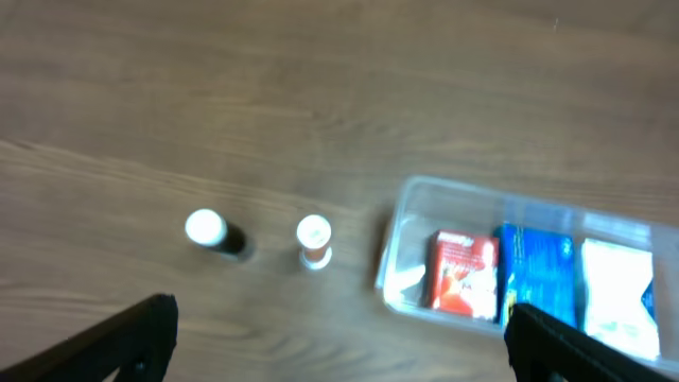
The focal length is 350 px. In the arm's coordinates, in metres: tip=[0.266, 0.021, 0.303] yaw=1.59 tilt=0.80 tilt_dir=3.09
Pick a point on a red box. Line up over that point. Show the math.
Red box: at (465, 253)
Where the gripper would land: (319, 315)
Gap right in the picture ~ 0.162 m
Gap up in the picture ~ 0.068 m
Picture right, in the arm's axes = (cos(yaw), sin(yaw)) = (cos(1.59), sin(1.59)) = (-0.019, 1.000)
Picture up, in the arm's axes = (-sin(yaw), cos(yaw)) = (-1.000, -0.019)
Move = gap right * picture right + gap up * picture up = 0.162 * (-0.019, 1.000) + 0.068 * (-1.000, -0.019) = (-0.071, 0.161) m
New position = tip + move = (0.266, 0.021) + (-0.071, 0.161) = (0.195, 0.182) m
Distance to move = sqrt((-0.071)**2 + 0.161**2) = 0.176 m
Lined up before moving (within 0.02 m)? 0.176 >= 0.02, so no
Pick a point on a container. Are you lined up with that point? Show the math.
Container: at (439, 205)
Where the gripper would land: (319, 315)
Gap right in the picture ~ 0.150 m
Gap up in the picture ~ 0.135 m
Picture right, in the arm's axes = (cos(yaw), sin(yaw)) = (cos(1.59), sin(1.59)) = (-0.019, 1.000)
Picture up, in the arm's axes = (-sin(yaw), cos(yaw)) = (-1.000, -0.019)
Move = gap right * picture right + gap up * picture up = 0.150 * (-0.019, 1.000) + 0.135 * (-1.000, -0.019) = (-0.138, 0.147) m
New position = tip + move = (0.266, 0.021) + (-0.138, 0.147) = (0.128, 0.168) m
Distance to move = sqrt((-0.138)**2 + 0.147**2) = 0.202 m
Lined up (within 0.02 m)? 0.202 >= 0.02, so no
